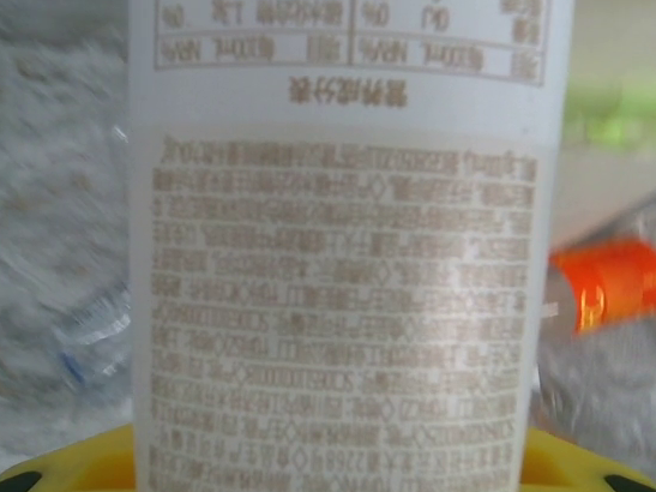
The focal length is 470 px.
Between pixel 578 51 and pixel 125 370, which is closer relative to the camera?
pixel 578 51

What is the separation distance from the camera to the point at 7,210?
328 mm

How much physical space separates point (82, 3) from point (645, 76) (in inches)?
18.36

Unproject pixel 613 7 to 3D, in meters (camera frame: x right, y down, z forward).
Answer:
(0.087, -0.073, 0.146)

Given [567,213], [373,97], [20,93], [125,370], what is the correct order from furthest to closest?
[20,93]
[125,370]
[567,213]
[373,97]

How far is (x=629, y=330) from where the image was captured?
368mm

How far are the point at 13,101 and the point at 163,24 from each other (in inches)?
16.21

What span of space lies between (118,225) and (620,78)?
31.1cm

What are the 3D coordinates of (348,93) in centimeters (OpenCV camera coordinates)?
(0.2, -1.5, 4.5)

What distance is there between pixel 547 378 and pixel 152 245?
35.0cm

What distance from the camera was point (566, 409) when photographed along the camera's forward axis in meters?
0.330

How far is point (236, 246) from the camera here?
0.047 meters

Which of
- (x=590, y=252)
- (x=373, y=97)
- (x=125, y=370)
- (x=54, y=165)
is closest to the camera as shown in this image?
(x=373, y=97)

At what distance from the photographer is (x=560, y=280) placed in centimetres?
31.3

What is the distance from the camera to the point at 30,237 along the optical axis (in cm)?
32.3

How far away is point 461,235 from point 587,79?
15.5 cm

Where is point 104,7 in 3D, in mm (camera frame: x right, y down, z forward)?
(-210, -225, 434)

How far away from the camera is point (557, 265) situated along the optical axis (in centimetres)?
32.0

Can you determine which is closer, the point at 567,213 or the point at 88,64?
the point at 567,213

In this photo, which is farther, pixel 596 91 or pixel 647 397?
pixel 647 397

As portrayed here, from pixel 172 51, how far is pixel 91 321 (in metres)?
0.242

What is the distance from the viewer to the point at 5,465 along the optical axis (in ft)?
0.853

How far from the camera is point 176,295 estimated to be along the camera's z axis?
0.050 m
